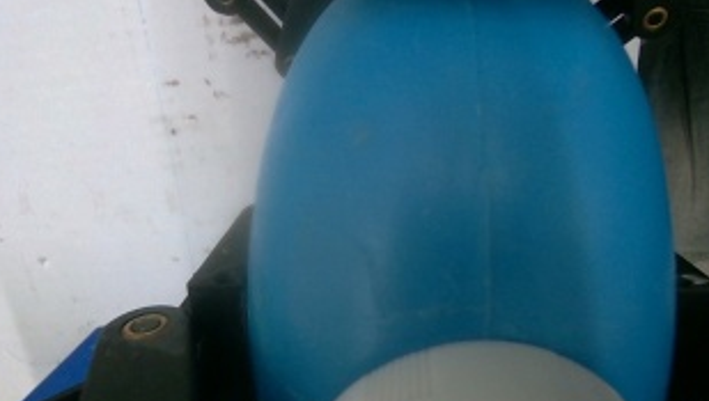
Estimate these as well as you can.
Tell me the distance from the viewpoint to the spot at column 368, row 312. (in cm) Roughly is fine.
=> 6 centimetres.
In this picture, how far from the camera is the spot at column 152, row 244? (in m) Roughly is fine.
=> 0.36 metres.
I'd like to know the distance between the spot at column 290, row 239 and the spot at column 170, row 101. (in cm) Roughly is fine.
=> 29 centimetres.
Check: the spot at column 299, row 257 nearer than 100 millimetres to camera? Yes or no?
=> Yes.
